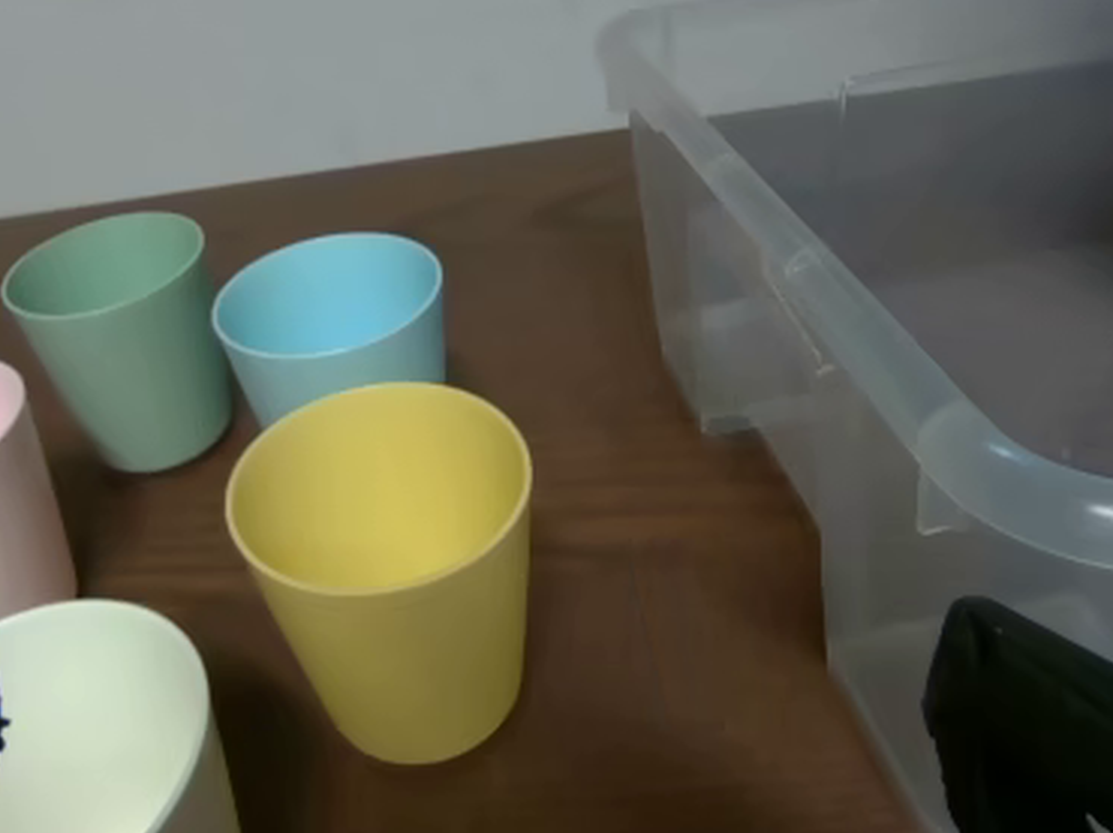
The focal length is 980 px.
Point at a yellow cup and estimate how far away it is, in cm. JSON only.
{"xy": [380, 488], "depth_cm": 28.5}
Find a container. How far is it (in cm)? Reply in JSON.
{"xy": [961, 266], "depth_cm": 41.7}
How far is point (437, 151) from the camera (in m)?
0.60
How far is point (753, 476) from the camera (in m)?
0.34
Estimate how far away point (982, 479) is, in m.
0.15
